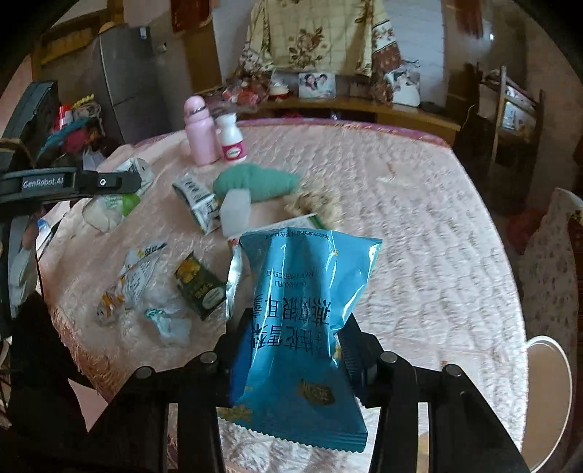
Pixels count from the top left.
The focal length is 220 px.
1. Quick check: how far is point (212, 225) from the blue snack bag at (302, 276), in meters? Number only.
0.215
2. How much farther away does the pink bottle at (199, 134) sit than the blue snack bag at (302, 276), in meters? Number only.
0.304
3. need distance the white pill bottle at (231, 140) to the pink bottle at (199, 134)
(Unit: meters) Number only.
0.082
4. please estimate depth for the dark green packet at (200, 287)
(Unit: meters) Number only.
0.196
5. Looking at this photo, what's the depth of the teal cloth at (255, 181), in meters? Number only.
0.293
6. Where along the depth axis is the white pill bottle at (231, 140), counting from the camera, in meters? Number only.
0.400
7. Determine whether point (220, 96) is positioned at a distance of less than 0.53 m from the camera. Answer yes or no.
no
